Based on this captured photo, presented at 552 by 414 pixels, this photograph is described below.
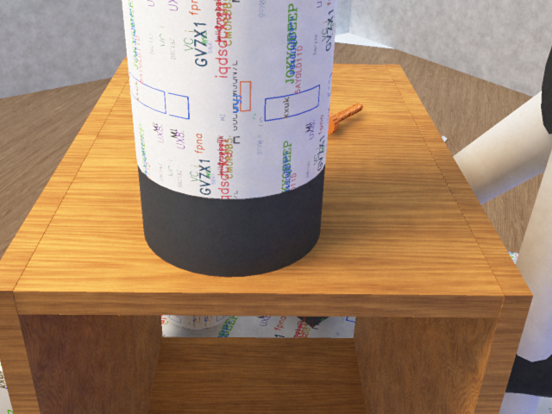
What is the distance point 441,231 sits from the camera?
0.321m

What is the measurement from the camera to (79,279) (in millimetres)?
280

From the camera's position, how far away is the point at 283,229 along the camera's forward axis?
0.280 m

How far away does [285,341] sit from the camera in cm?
70.3

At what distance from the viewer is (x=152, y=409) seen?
61.7cm

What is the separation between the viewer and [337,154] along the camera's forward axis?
1.295 ft

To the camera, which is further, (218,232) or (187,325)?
(187,325)

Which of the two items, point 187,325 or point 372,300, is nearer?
point 372,300

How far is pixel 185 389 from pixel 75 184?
34.7cm

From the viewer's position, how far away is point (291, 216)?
279 millimetres

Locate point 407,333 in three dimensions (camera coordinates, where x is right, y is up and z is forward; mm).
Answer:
(94, -90, 456)

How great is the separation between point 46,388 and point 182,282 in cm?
9.8

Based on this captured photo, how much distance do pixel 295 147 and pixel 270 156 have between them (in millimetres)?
12

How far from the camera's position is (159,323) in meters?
0.684

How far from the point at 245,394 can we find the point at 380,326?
0.168 metres

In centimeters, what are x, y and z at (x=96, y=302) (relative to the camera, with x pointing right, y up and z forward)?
(-7.7, -4.1, 27.6)

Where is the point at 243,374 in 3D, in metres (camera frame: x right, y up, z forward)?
(-0.033, -0.173, 0.659)

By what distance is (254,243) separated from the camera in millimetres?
277

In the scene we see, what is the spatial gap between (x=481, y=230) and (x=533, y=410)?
294 millimetres

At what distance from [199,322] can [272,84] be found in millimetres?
518
